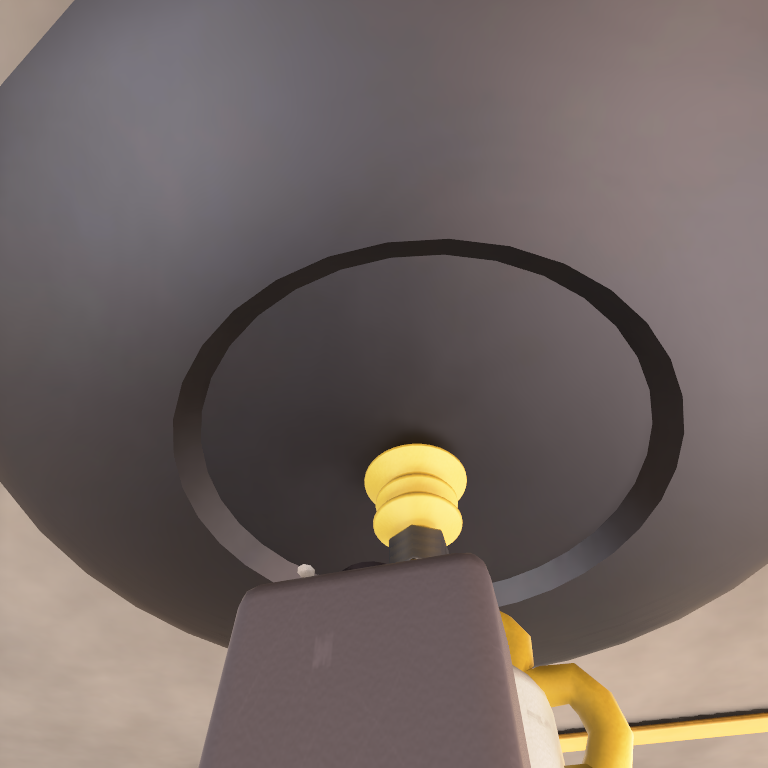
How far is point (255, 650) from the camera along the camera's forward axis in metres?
0.060

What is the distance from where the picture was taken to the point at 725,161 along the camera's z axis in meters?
0.088

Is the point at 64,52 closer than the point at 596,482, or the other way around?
the point at 64,52

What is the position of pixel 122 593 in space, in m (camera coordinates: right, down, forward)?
(-0.080, 0.064, 0.165)

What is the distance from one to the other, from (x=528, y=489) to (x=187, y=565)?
0.097m

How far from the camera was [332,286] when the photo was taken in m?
0.107

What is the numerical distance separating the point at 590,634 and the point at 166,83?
7.25 inches

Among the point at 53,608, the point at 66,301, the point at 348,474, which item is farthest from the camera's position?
the point at 53,608

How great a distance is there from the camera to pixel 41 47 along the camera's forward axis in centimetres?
8.3

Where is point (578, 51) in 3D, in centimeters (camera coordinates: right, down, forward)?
(2.9, -4.9, 8.0)

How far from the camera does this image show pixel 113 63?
0.267 ft

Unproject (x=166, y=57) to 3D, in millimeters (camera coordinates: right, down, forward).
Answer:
(-33, -49, 81)

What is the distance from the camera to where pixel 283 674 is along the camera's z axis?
5.7 cm

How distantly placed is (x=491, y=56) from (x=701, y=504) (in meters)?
0.116

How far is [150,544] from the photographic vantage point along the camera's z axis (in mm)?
147

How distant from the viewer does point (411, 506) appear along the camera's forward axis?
115 millimetres

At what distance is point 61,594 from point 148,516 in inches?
10.86

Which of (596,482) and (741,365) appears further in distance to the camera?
(596,482)

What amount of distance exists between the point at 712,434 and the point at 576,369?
3.6 centimetres

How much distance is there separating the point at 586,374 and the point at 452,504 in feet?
0.135

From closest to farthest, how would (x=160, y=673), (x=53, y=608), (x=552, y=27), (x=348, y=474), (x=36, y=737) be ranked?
(x=552, y=27)
(x=348, y=474)
(x=53, y=608)
(x=160, y=673)
(x=36, y=737)

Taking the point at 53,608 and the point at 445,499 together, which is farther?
the point at 53,608

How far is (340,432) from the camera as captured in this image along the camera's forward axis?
5.07 inches
